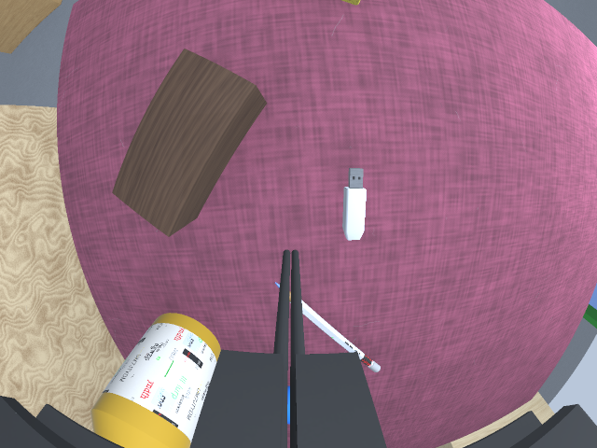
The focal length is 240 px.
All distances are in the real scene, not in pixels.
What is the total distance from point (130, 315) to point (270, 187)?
0.184 metres

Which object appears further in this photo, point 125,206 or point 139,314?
point 139,314

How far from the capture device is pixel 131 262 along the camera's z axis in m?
0.165

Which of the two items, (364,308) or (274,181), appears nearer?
(274,181)

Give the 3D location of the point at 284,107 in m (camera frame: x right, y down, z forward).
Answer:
(-0.009, -0.071, 0.136)

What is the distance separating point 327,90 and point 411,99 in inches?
2.22

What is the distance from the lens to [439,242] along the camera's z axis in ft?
0.523

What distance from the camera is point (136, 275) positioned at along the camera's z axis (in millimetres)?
169

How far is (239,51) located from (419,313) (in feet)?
0.782

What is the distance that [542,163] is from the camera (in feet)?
0.457

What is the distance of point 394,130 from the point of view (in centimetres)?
13.9

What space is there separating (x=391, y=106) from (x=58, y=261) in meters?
0.679

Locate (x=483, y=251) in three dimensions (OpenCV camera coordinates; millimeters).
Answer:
(157, 23, 162)

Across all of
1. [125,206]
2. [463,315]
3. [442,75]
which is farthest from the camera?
[463,315]

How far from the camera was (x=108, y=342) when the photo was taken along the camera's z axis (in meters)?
0.479

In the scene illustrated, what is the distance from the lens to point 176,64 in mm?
92

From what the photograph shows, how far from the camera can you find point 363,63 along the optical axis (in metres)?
0.127
